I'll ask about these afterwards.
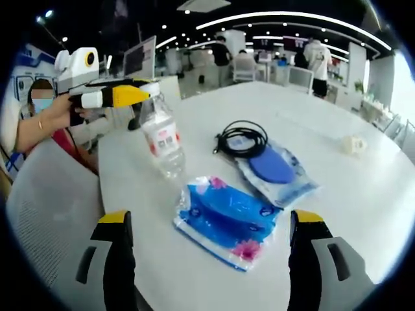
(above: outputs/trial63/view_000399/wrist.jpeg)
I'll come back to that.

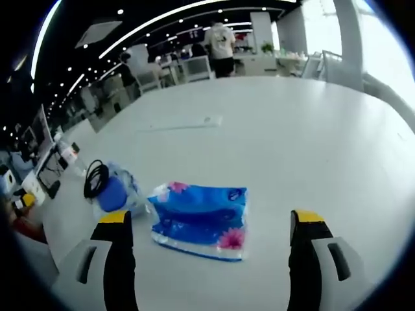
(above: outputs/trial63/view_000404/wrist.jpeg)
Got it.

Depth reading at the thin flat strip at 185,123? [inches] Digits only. 16.0
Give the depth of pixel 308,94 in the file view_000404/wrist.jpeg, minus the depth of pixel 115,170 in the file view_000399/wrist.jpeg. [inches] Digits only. 6.0
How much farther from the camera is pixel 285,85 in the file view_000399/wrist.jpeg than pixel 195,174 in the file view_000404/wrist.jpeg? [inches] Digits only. 64.2
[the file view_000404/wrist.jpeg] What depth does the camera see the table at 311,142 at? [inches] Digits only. 9.5
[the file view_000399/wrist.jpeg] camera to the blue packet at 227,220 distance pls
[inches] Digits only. 6.2
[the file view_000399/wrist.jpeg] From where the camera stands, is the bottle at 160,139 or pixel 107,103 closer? pixel 107,103
